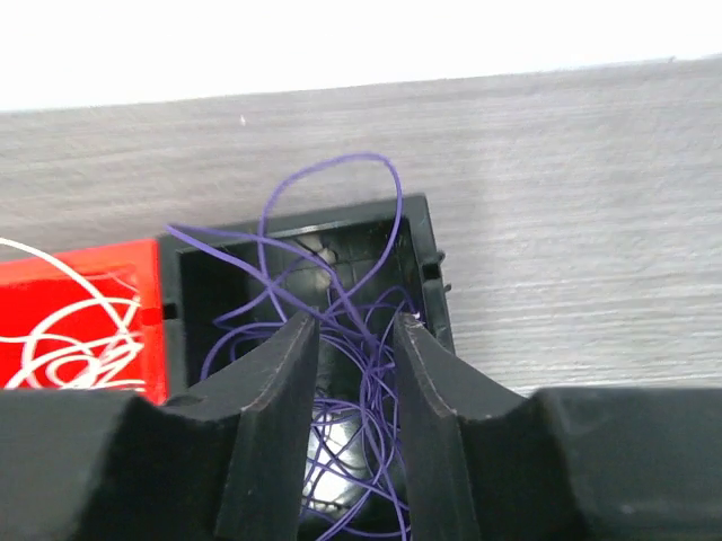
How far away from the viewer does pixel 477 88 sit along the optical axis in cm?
28.4

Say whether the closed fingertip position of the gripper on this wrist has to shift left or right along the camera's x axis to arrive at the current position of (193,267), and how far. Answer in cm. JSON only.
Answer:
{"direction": "left", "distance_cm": 7.3}

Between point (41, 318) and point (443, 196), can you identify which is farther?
point (443, 196)

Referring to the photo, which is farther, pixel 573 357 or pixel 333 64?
pixel 333 64

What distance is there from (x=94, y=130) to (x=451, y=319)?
0.266 meters

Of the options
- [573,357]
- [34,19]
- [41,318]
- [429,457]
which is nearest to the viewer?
[429,457]

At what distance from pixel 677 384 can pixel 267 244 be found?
236mm

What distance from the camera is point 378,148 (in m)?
0.280

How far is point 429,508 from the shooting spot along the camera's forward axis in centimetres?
7.3

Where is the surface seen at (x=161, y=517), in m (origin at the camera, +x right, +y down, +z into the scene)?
(-0.019, 0.023, 0.041)

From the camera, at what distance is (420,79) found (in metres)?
0.290

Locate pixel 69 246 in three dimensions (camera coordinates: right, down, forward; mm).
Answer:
(-187, -15, 278)

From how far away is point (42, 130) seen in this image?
0.297 meters

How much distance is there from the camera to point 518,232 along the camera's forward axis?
265 mm

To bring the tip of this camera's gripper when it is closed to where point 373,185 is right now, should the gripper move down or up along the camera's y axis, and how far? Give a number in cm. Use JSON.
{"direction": "up", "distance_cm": 7.1}

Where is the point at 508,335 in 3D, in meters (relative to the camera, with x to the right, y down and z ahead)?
(0.084, 0.038, 0.254)

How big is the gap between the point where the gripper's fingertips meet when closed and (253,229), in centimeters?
7.1

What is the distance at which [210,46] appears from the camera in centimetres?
30.1

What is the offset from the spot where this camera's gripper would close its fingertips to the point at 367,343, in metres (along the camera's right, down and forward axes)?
(0.005, 0.024, 0.102)

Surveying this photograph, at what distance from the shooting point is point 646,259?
0.846ft

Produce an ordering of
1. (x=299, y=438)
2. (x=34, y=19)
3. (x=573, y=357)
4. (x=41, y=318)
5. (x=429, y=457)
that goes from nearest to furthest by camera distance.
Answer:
(x=429, y=457), (x=299, y=438), (x=41, y=318), (x=573, y=357), (x=34, y=19)

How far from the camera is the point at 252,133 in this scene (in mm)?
287

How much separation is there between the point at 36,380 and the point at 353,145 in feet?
0.726

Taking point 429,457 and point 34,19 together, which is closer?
point 429,457

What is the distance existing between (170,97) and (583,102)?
273mm

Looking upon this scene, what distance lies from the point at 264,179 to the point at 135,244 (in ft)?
0.343

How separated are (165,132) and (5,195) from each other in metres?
0.113
